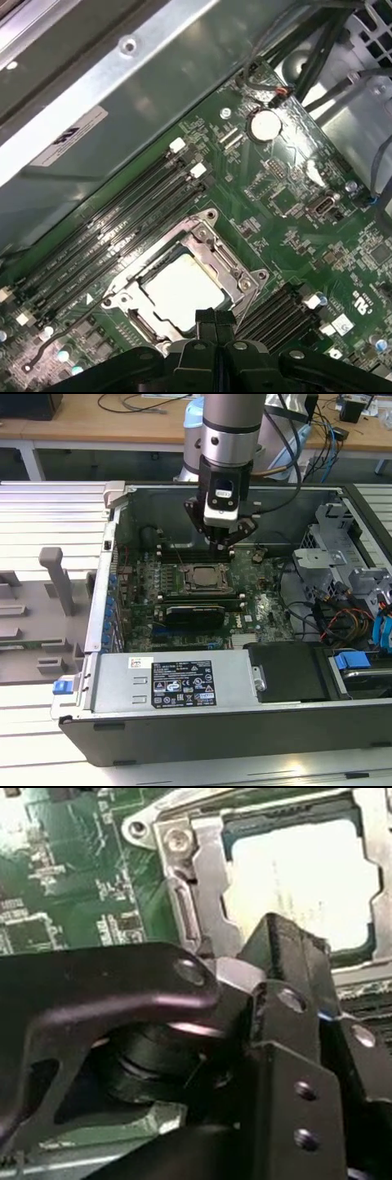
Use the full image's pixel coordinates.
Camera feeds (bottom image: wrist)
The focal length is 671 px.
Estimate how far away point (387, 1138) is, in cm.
9.7
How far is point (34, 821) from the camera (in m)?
0.211
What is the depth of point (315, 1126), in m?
0.087
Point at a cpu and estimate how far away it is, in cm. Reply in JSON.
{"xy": [294, 879], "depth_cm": 21.1}
